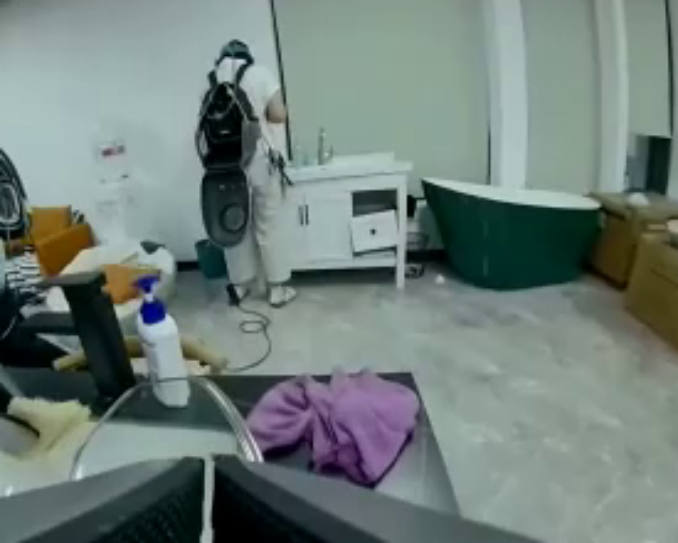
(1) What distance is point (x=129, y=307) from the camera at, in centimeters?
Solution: 189.1 cm
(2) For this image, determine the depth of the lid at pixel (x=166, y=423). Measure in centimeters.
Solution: 38.9 cm
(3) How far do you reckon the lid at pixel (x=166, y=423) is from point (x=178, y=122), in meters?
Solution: 2.723 m
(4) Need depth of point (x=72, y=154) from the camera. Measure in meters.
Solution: 2.531 m
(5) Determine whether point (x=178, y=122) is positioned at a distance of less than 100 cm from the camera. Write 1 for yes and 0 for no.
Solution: 0
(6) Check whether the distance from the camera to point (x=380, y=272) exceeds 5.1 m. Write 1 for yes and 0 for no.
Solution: 0
